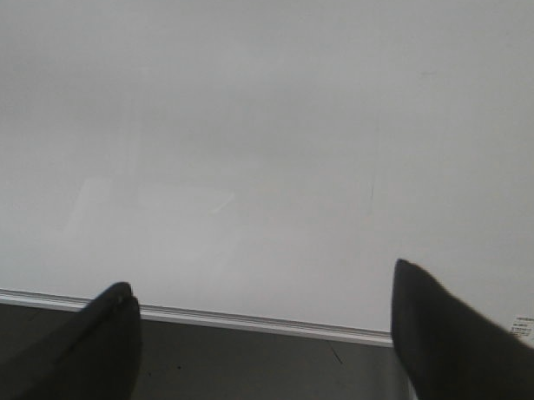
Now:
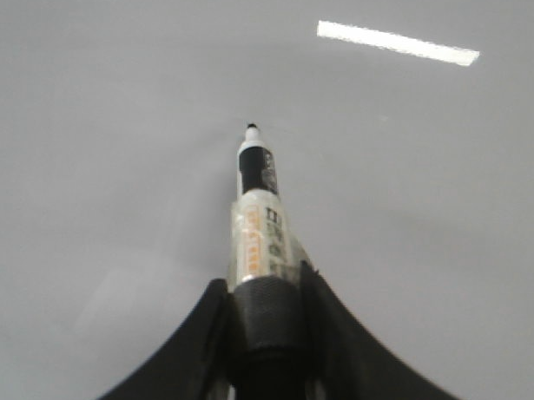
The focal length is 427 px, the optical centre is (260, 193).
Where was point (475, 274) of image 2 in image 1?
[317, 49]
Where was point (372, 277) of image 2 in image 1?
[252, 65]
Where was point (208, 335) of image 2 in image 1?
on the gripper
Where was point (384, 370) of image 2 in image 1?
on the gripper
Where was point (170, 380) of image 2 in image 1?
on the gripper
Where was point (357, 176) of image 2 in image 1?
out of view
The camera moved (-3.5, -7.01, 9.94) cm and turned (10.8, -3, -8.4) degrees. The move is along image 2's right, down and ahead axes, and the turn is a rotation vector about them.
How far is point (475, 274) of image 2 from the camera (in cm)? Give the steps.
In image 1: (317, 49)
Lens distortion: small
Corrected for the turn = (317, 49) rotated by (-10.8, 3, 8.4) degrees = (351, 144)
Parallax in y = 144 - 274 = -130 px
Pixels from centre = 144 - 193 = -49 px
Depth = (focal length · move down - pixels from centre · move ahead) / parallax = (427 · (-7.01) - (-49) · 9.94) / (-130) = (-2993.27 - (-487.06)) / (-130) = -2506.21 / (-130) = 19.3 cm
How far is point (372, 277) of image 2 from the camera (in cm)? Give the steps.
In image 1: (252, 65)
Lens distortion: small
Corrected for the turn = (252, 65) rotated by (-10.8, 3, 8.4) degrees = (287, 150)
Parallax in y = 150 - 277 = -127 px
Pixels from centre = 150 - 193 = -43 px
Depth = (focal length · move down - pixels from centre · move ahead) / parallax = (427 · (-7.01) - (-43) · 9.94) / (-127) = (-2993.27 - (-427.42)) / (-127) = -2565.85 / (-127) = 20.2 cm
